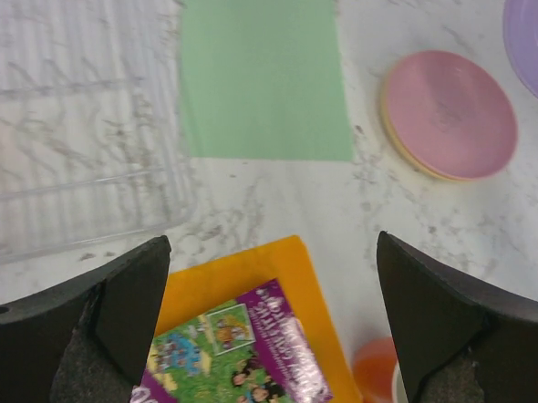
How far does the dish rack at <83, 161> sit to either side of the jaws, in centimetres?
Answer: Left 20.3 centimetres.
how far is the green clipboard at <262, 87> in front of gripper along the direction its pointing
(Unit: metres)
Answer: Approx. 0.321 metres.
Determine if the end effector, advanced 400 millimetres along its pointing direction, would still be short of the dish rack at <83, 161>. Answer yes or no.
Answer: No.
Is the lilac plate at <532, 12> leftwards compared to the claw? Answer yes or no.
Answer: No.
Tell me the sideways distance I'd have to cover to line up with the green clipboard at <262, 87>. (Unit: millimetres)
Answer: Left 16 millimetres.
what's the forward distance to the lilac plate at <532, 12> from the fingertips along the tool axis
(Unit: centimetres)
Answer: Approx. 28.2 centimetres.
